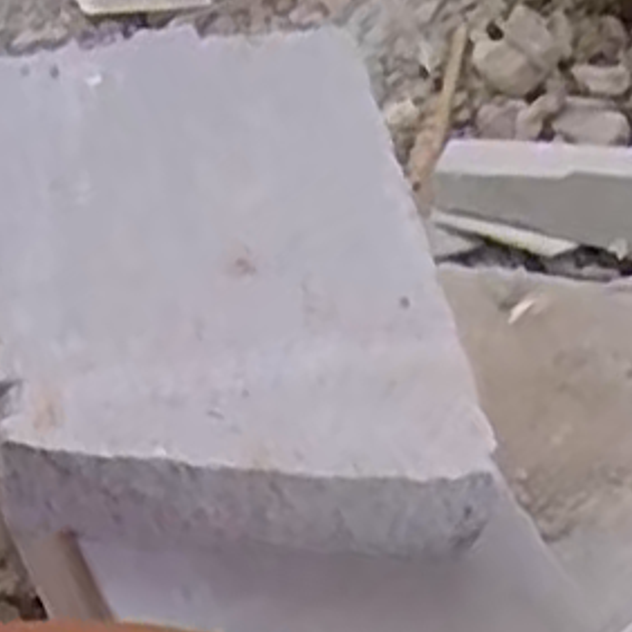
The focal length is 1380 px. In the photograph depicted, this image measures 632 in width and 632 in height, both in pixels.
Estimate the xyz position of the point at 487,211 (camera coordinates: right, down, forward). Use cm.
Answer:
(13.8, -8.3, 114.4)

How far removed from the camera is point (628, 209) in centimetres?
113.4

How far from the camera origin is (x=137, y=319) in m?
0.577

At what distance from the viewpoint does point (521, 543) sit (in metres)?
0.601

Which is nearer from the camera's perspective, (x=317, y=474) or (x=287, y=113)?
(x=317, y=474)

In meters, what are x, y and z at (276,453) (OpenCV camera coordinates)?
(-0.016, 0.055, 0.549)

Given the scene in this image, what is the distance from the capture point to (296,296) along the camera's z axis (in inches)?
23.38

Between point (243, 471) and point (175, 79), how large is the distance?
0.212 meters

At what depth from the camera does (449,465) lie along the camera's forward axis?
1.825ft

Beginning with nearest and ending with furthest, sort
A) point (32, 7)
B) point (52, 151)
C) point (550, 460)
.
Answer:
point (52, 151) → point (550, 460) → point (32, 7)

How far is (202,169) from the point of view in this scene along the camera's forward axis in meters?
0.632

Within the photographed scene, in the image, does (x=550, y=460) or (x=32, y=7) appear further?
(x=32, y=7)

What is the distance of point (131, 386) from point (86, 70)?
6.90 inches

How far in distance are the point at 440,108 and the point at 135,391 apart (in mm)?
742

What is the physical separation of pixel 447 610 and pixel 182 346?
0.165 metres

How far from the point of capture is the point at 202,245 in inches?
23.80

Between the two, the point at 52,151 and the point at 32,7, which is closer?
the point at 52,151

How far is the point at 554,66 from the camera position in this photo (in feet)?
4.153

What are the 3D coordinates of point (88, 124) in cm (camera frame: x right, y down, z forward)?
(-10.3, -8.6, 63.4)

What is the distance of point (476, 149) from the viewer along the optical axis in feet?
3.911

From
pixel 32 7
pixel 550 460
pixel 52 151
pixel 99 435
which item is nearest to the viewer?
pixel 99 435

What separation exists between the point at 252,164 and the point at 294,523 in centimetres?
16.7

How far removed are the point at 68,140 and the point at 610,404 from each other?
50.7 centimetres
